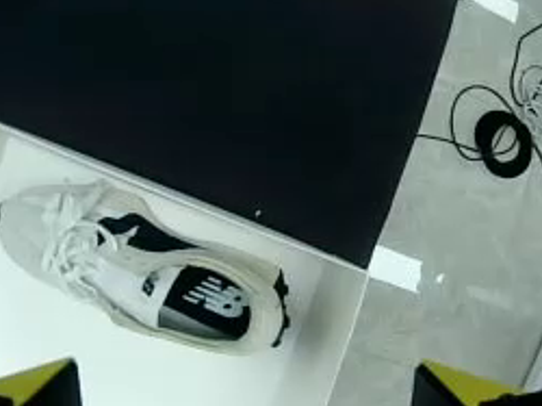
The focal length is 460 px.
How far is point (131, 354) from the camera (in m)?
0.444
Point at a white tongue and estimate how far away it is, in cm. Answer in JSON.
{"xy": [137, 296], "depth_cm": 34.6}
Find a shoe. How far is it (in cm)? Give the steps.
Pixel: (89, 239)
Opposite edges: (115, 322), (163, 227)
Size in pixels = √((163 - 115)² + (322 - 227)²) = 106 px
Physical size ≈ 9.1 cm
Depth = focal length × physical size / size in pixels = 460 × 9.1 / 106 = 39.5 cm
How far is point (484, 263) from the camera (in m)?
1.184
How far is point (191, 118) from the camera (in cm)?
44.9
